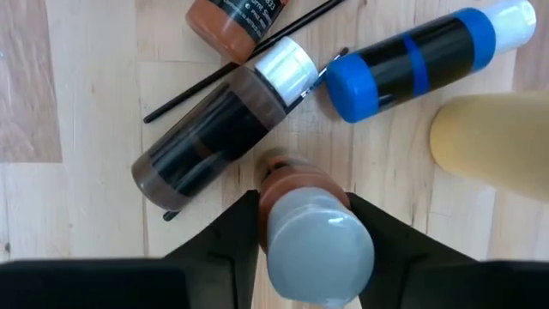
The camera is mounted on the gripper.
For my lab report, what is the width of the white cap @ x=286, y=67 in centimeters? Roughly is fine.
Around 2 cm.

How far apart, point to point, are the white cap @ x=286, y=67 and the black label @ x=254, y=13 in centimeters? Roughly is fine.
Around 3 cm.

